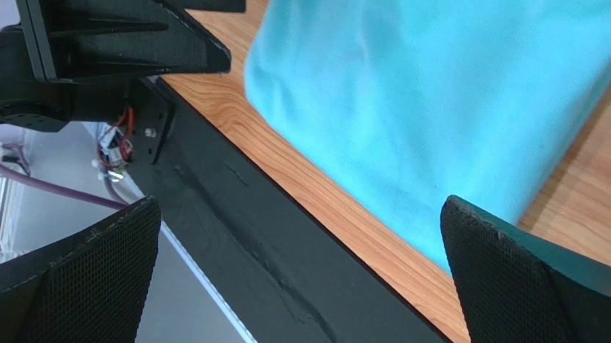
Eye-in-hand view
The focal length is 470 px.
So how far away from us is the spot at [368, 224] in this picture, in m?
0.307

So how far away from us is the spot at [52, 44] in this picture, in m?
0.200

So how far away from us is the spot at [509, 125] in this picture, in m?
0.234

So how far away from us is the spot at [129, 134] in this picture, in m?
0.506

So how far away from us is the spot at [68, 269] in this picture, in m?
0.091

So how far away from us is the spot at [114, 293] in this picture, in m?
0.112

